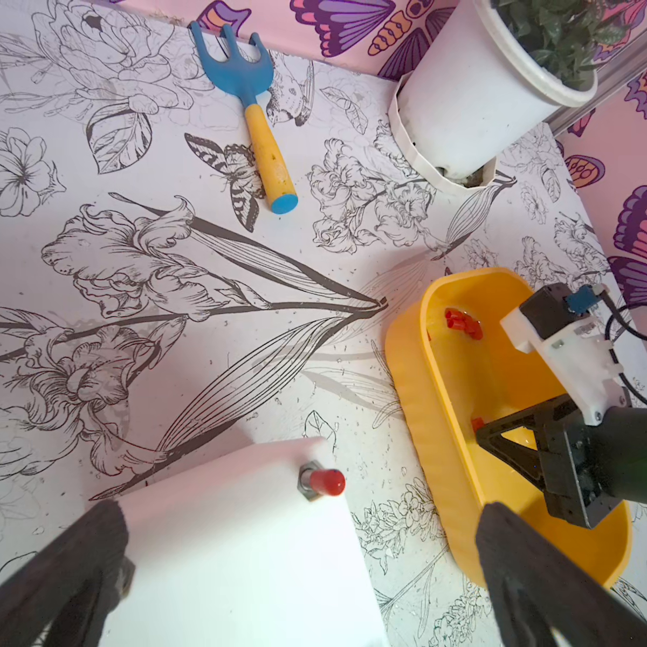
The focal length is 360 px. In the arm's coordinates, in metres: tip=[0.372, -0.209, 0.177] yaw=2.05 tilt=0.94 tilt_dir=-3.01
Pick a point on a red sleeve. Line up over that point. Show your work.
Red sleeve: at (321, 481)
Where the gripper would land: (243, 509)
Error right in the picture ≈ 0.027 m
Error up in the picture ≈ 0.010 m
Picture right, in the arm's axes = (cos(yaw), sin(yaw)) = (cos(2.05), sin(2.05)) = (-0.461, 0.887)
Picture up, in the arm's axes = (-sin(yaw), cos(yaw)) = (-0.887, -0.461)
Move = error right × picture right + error up × picture up = 0.027 × (-0.461, 0.887) + 0.010 × (-0.887, -0.461) = (-0.021, 0.019) m
Goal = tip + move = (0.372, -0.209) + (-0.021, 0.019) = (0.351, -0.190) m
Length of the move = √((-0.021)² + 0.019²) = 0.028 m
Already lined up (within 0.02 m)? 0.028 ≥ 0.02, so no
